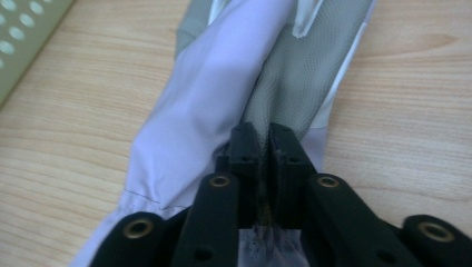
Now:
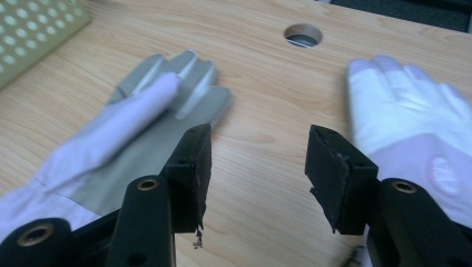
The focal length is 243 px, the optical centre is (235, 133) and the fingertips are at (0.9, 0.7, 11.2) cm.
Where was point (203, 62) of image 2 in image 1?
out of view
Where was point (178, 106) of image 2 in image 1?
[294, 15]
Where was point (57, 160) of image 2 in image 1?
[149, 154]
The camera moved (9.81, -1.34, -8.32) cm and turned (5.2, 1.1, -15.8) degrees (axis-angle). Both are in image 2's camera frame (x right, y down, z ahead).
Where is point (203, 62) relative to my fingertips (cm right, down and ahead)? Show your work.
Same point in image 1: out of view, so can't triangulate
Estimated depth ≈ 26.6 cm
Right of the camera = (x - centre x) * depth / focal length = (203 - 235) * 26.6 / 243 = -3.5 cm
Down from the camera = (y - centre y) * depth / focal length = (62 - 133) * 26.6 / 243 = -7.8 cm
Offset = (right, down, depth) - fingertips = (-3.5, -7.8, 26.6) - (0.9, 0.7, 11.2) = (-4.4, -8.5, 15.4) cm
Between the fingers? no
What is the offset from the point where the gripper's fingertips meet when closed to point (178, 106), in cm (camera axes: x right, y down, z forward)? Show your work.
Same point in image 1: (294, 15)
Lens distortion: small
With the camera's turn undone = (294, 15) rotated by (-5.2, -1.1, 15.8) degrees = (313, 60)
Parallax in x = 313 - 178 = 135 px
Pixels from centre = 313 - 235 = 78 px
Depth = (focal length * move right - pixels from centre * move ahead) / parallax = (243 * 9.81 - 78 * (-8.32)) / 135 = (2383.83 - (-648.96)) / 135 = 3032.79 / 135 = 22.5 cm
Right of the camera = (x - centre x) * depth / focal length = (178 - 235) * 22.5 / 243 = -5.3 cm
Down from the camera = (y - centre y) * depth / focal length = (106 - 133) * 22.5 / 243 = -2.5 cm
Offset = (right, down, depth) - fingertips = (-5.3, -2.5, 22.5) - (0.9, 0.7, 11.2) = (-6.2, -3.2, 11.3) cm
Between the fingers? no
